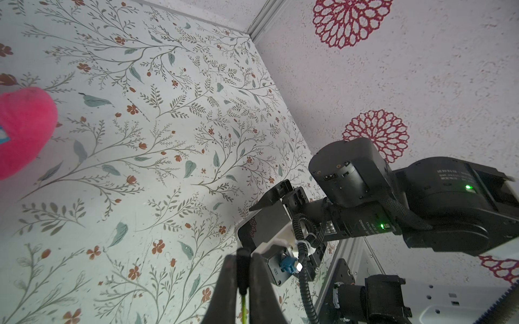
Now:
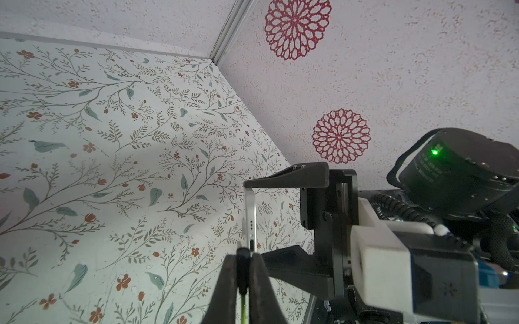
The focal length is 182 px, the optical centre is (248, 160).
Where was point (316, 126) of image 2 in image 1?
[349, 124]
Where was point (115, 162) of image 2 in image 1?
[155, 128]
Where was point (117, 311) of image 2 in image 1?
[152, 273]
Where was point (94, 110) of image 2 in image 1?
[138, 70]
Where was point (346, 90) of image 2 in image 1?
[391, 90]
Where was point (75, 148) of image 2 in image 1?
[120, 108]
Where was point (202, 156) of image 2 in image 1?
[234, 136]
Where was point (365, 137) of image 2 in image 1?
[401, 144]
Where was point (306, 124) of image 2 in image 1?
[338, 120]
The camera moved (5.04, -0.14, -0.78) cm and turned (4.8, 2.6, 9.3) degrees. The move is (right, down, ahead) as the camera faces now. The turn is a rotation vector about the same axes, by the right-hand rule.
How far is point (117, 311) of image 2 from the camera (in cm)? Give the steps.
In image 1: (152, 273)
Lens distortion: small, but non-square pixels can throw off triangulation
Estimated depth ≈ 21.5 cm
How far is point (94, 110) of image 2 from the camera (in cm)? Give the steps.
In image 1: (138, 70)
Lens distortion: small, but non-square pixels can throw off triangulation
Estimated depth ≈ 31.9 cm
